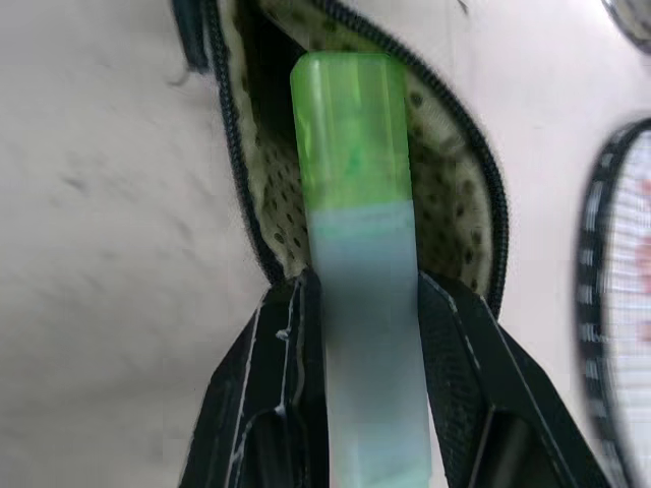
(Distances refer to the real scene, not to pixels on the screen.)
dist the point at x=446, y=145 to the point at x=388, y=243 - 0.031 m
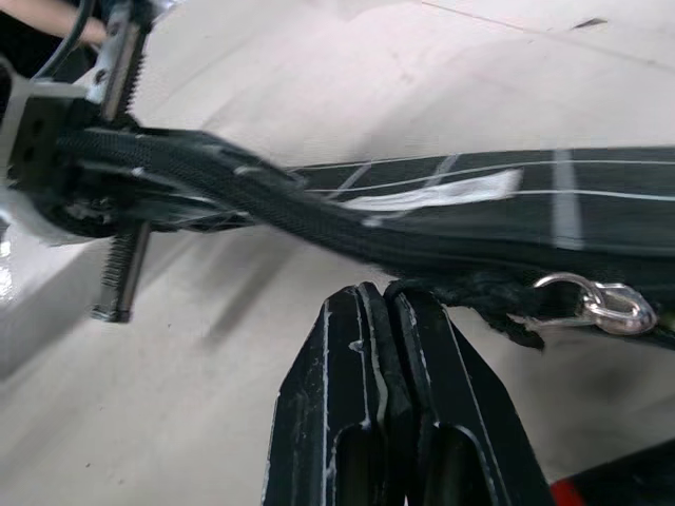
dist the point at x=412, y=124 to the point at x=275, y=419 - 0.190 m
